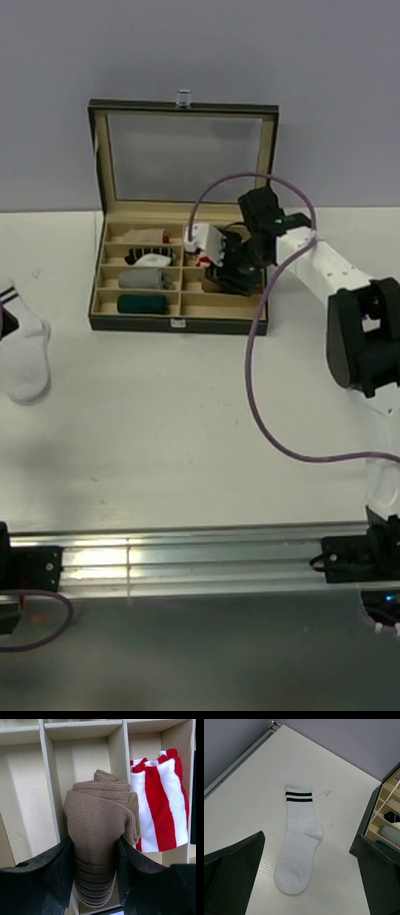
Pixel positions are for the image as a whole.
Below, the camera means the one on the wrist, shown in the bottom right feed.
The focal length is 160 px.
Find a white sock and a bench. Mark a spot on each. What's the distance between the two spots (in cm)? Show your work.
White sock: at (300, 854), depth ≈ 37.6 cm
Bench: at (247, 800), depth ≈ 39.7 cm
Difference in the image plane ≈ 18.5 cm
Depth difference = 39.7 - 37.6 = 2.1 cm
Distance = √(difference in the image plane² + depth difference²) = √(18.5² + 2.1²) = 18.6 cm
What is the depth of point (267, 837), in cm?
37.4
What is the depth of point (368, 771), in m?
0.57
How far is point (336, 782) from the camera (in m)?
0.51
